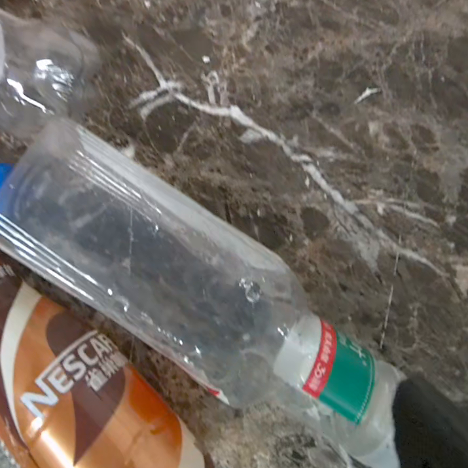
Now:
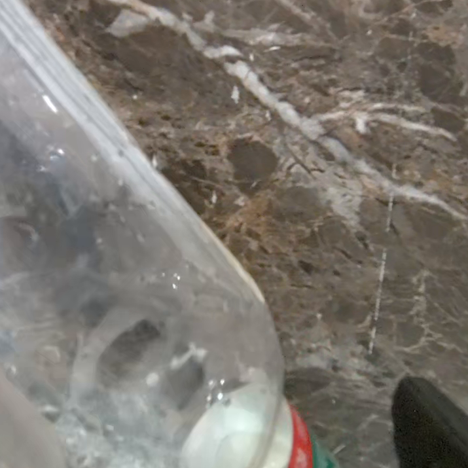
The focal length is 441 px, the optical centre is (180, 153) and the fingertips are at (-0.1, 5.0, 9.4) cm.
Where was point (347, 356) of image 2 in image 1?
[366, 346]
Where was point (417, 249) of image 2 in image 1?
[413, 288]
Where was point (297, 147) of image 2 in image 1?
[341, 216]
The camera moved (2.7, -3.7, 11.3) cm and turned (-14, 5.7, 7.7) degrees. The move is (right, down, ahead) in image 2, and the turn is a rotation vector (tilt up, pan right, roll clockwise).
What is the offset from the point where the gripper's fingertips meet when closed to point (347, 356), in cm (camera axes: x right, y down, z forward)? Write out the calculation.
Same point in image 1: (366, 346)
Lens distortion: small
With the camera's turn undone = (366, 346) rotated by (14, -5.7, -7.7) degrees = (321, 203)
Parallax in y = 203 - 356 = -153 px
Pixels from centre = 203 - 153 = 50 px
Depth = (focal length * move down - pixels from centre * move ahead) / parallax = (441 * (-3.7) - 50 * 11.3) / (-153) = (-1631.7 - 565) / (-153) = -2196.7 / (-153) = 14.4 cm
Right of the camera ~ 5.5 cm
Down from the camera ~ 6.2 cm
From the fingertips = (right, down, depth) - fingertips = (5.5, 6.2, 14.4) - (-0.1, 5.0, 9.4) = (5.6, 1.2, 5.0) cm
Would the fingertips close on that exact spot? no
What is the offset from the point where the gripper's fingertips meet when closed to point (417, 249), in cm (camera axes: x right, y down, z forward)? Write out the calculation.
Same point in image 1: (413, 288)
Lens distortion: small
With the camera's turn undone = (413, 288) rotated by (14, -5.7, -7.7) degrees = (360, 146)
Parallax in y = 146 - 249 = -103 px
Pixels from centre = 146 - 153 = -7 px
Depth = (focal length * move down - pixels from centre * move ahead) / parallax = (441 * (-3.7) - (-7) * 11.3) / (-103) = (-1631.7 - (-79.1)) / (-103) = -1552.6 / (-103) = 15.1 cm
Right of the camera ~ 8.2 cm
Down from the camera ~ 3.0 cm
From the fingertips = (right, down, depth) - fingertips = (8.2, 3.0, 15.1) - (-0.1, 5.0, 9.4) = (8.3, -2.0, 5.7) cm
Would the fingertips close on that exact spot? no
